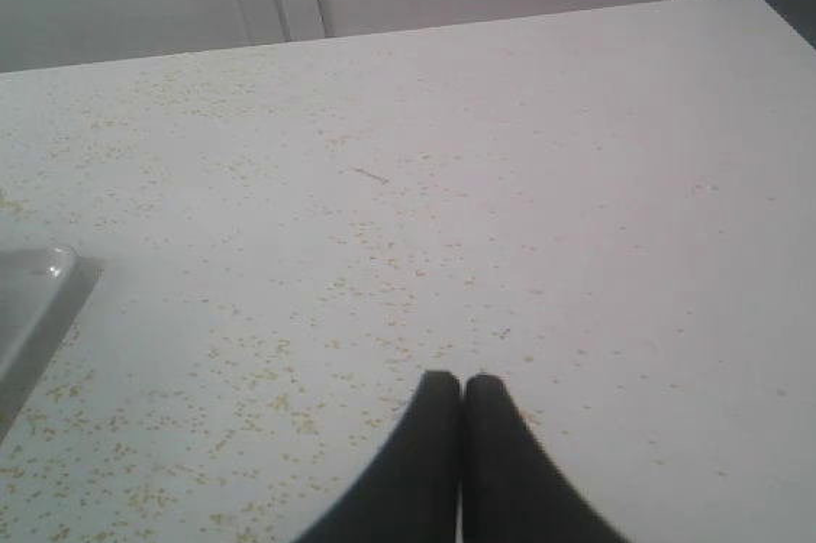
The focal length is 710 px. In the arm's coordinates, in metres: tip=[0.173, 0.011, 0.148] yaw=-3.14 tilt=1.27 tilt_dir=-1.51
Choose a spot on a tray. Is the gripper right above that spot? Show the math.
Tray: pixel (36, 274)
Spot straight below the gripper: below the picture
Error right in the picture ≈ -0.269 m
Error up in the picture ≈ 0.242 m
Picture right, in the arm's axes = (cos(yaw), sin(yaw)) = (cos(-3.14), sin(-3.14)) = (-1.000, -0.002)
Picture up, in the arm's axes = (-sin(yaw), cos(yaw)) = (0.002, -1.000)
Move = error right · picture right + error up · picture up = -0.269 · (-1.000, -0.002) + 0.242 · (0.002, -1.000) = (0.269, -0.241) m
Goal = tip + move = (0.173, 0.011) + (0.269, -0.241) = (0.442, -0.230) m
Distance to move = √(0.269² + (-0.241)²) = 0.361 m
Lined up (within 0.02 m)? 0.361 ≥ 0.02, so no
